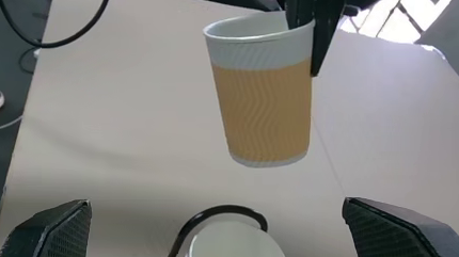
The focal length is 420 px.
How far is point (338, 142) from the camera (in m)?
0.586
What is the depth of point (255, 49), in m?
0.229
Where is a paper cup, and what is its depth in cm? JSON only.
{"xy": [259, 57], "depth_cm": 23.1}
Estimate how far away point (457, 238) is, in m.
0.074
